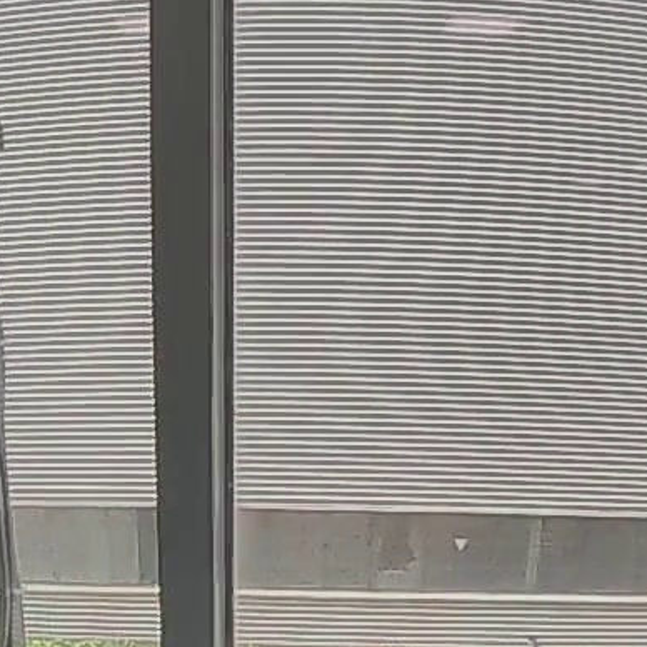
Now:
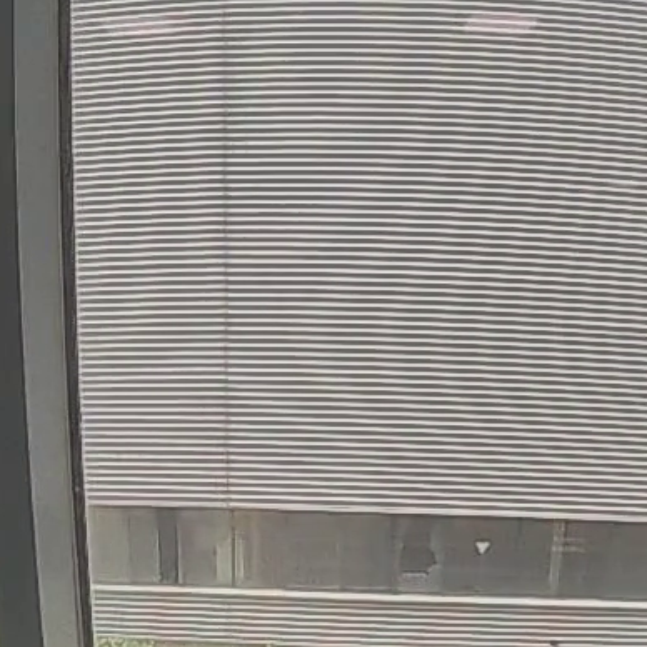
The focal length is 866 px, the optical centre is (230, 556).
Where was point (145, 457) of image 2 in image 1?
[305, 454]
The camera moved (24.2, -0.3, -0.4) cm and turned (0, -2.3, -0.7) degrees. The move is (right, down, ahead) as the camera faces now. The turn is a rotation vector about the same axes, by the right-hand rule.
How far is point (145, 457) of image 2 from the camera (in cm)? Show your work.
Same point in image 1: (305, 454)
Lens distortion: small
Without the rotation = (305, 454) rotated by (0, 2.3, 0.7) degrees = (341, 455)
Disparity in x = 341 - 145 = 196 px
Pixels from centre = 341 - 230 = 111 px
Depth = (focal length × move right - pixels from centre × move ahead) / disparity = (866 × 24.2 - 111 × (-0.4)) / 196 = (20957.2 - (-44.4)) / 196 = 21001.6 / 196 = 107.2 cm
